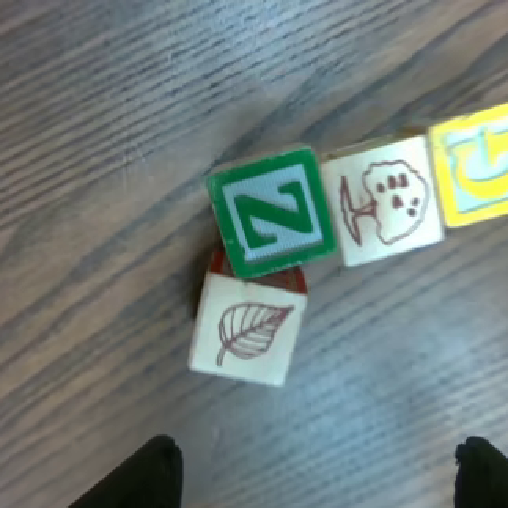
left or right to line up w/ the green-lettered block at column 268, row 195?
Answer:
left
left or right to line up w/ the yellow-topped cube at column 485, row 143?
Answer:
right
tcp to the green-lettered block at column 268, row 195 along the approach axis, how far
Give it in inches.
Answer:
2.5
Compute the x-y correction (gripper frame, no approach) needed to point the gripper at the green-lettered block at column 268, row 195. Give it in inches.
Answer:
left: 0.4 and up: 1.3
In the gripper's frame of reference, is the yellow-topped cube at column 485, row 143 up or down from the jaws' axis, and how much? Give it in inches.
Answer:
up: 1.8
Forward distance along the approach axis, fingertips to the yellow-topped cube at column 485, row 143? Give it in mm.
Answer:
71
